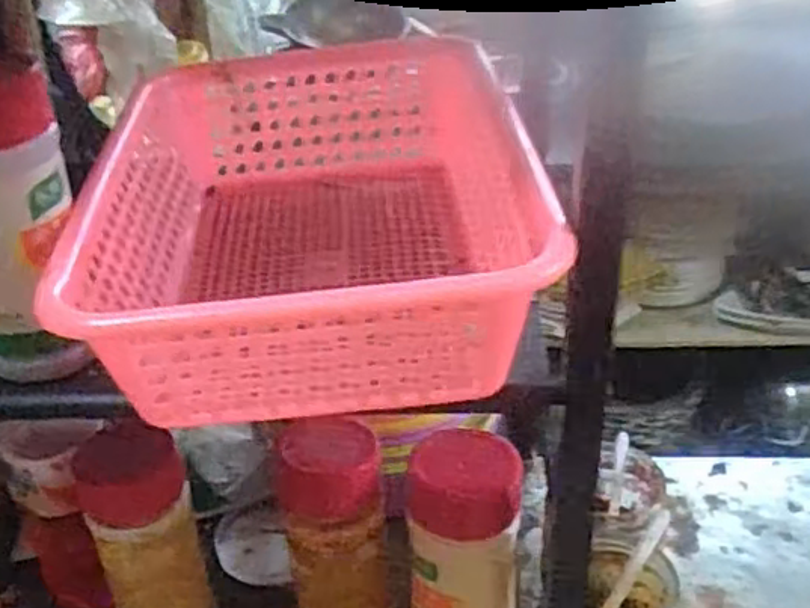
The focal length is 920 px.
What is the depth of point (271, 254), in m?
0.493
